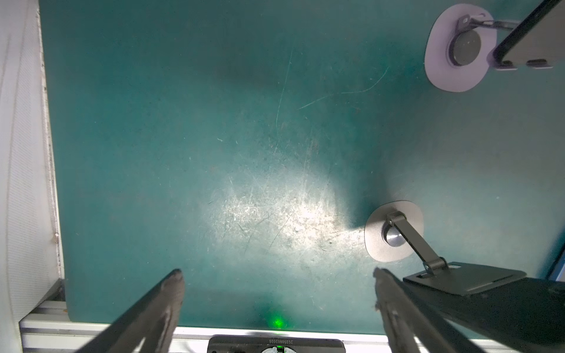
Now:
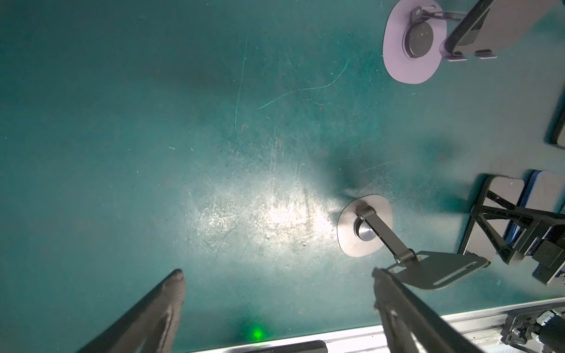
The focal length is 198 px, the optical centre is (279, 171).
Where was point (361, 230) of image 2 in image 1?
[389, 235]
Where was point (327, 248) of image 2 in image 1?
[353, 248]
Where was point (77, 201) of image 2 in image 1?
[140, 179]
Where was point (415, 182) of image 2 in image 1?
[450, 193]
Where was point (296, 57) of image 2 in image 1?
[337, 63]
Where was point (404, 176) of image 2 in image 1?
[439, 185]
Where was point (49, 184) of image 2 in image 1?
[122, 162]
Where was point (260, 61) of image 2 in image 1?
[304, 66]
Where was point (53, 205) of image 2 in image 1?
[122, 180]
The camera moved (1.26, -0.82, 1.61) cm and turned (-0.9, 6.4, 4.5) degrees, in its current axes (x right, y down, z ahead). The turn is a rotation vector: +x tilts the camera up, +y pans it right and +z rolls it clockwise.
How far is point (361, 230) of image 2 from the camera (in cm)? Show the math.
Match in image 1: (389, 235)
Lens distortion: small
With the camera's turn undone = (389, 235) rotated by (0.9, -6.4, -4.5) degrees = (365, 221)
Shift in y = 221 − 230 = -9 px, too small to triangulate
Estimated depth ≈ 25.2 cm
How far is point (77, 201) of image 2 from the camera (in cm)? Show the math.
Match in image 1: (140, 179)
Lens distortion: small
With the camera's turn undone = (140, 179) rotated by (0.9, -6.4, -4.5) degrees = (105, 189)
Shift in x = 105 − 77 = 28 px
Pixels from centre = 105 − 279 = -174 px
Depth = (focal length × move right − pixels from centre × move ahead) ÷ shift = (198 × 1.26 − (-174) × 1.61) ÷ 28 = (249.48 − (-280.14)) ÷ 28 = 529.62 ÷ 28 = 18.9 cm
